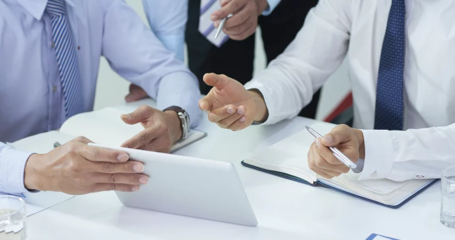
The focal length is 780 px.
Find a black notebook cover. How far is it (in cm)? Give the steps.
Position in the image: (337, 190)
Edges: (241, 162), (417, 194)
Size in pixels = √((417 - 241)² + (194 - 162)²) = 179 px
Physical size ≈ 30.0 cm
Distance = focal length × physical size / size in pixels = 780 × 30.0 / 179 = 130.7 cm
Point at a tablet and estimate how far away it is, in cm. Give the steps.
Position in the image: (188, 188)
Edges: (91, 145), (249, 204)
Size in pixels = √((249 - 91)² + (204 - 145)²) = 169 px
Physical size ≈ 24.8 cm
Distance = focal length × physical size / size in pixels = 780 × 24.8 / 169 = 114.5 cm
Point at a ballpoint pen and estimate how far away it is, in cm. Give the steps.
Position in the image: (334, 151)
Edges: (305, 126), (355, 168)
Size in pixels = √((355 - 305)² + (168 - 126)²) = 65 px
Physical size ≈ 10.0 cm
Distance = focal length × physical size / size in pixels = 780 × 10.0 / 65 = 120.0 cm
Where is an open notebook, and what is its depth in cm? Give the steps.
Position in the image: (95, 131)
Edges: (10, 144), (205, 133)
Size in pixels = √((205 - 10)² + (144 - 133)²) = 195 px
Physical size ≈ 37.3 cm
Distance = focal length × physical size / size in pixels = 780 × 37.3 / 195 = 149.2 cm
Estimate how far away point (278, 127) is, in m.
1.540
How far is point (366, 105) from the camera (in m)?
1.622
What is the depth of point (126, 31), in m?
1.741
